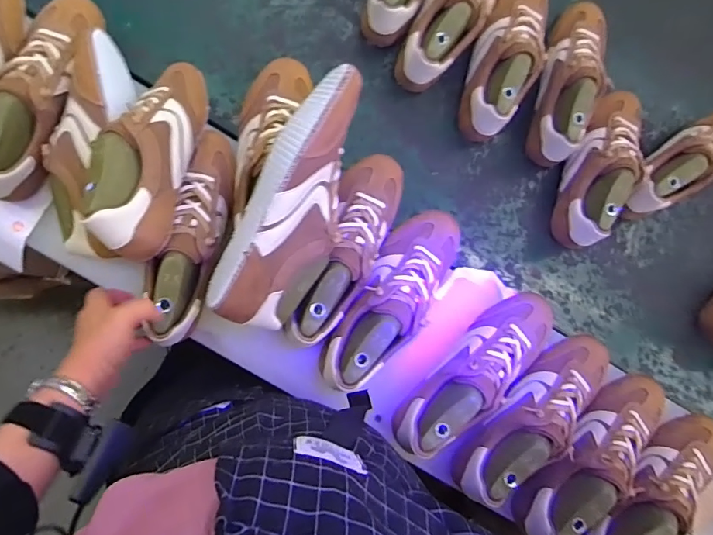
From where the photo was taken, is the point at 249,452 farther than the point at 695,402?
No

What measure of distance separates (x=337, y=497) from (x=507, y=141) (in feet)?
2.061

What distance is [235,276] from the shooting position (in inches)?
17.53

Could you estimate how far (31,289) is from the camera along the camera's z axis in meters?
1.045

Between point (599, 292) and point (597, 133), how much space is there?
0.236 meters

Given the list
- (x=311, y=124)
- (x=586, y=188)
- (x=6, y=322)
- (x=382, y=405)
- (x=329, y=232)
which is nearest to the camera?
(x=311, y=124)

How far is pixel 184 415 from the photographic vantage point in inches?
19.77

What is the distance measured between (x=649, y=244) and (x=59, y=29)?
0.875 meters

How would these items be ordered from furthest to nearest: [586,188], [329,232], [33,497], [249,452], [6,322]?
[6,322] > [586,188] > [329,232] > [33,497] > [249,452]

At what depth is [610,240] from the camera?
2.520 ft

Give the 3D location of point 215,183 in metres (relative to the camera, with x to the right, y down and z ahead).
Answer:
(-0.164, -0.097, 0.540)

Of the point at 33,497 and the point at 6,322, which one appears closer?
the point at 33,497

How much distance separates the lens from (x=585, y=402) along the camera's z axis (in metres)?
0.601

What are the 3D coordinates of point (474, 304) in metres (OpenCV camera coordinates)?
(0.158, 0.050, 0.660)

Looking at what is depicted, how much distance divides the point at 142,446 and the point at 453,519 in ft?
1.093

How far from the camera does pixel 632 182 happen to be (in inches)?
26.96

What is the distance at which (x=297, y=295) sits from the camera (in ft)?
1.648

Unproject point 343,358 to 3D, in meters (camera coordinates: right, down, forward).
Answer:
(-0.015, 0.102, 0.531)

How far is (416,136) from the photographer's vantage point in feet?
2.341

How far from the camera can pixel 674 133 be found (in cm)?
78.5

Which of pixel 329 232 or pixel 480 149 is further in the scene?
pixel 480 149

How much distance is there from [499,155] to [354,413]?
0.479 meters

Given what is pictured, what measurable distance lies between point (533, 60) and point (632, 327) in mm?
418
